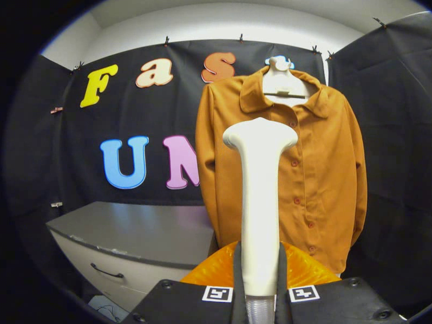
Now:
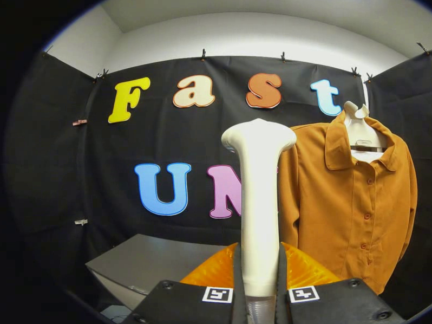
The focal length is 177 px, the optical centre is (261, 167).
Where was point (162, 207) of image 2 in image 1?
[124, 181]
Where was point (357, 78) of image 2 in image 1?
[316, 55]
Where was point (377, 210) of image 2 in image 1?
[305, 157]
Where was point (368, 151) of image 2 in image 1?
[292, 98]
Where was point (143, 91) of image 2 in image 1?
[111, 77]
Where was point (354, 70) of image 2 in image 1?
[314, 48]
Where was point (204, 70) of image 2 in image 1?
[166, 54]
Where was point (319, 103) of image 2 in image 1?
hidden
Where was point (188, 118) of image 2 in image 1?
[147, 96]
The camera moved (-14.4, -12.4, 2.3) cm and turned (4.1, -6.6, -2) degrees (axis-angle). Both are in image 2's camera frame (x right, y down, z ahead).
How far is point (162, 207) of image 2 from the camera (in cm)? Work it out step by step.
Same point in image 1: (124, 181)
Lens distortion: too large to triangulate
Estimated depth: about 80.2 cm
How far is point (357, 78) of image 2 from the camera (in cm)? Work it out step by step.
Same point in image 1: (316, 55)
Lens distortion: too large to triangulate
Estimated depth: about 108.6 cm
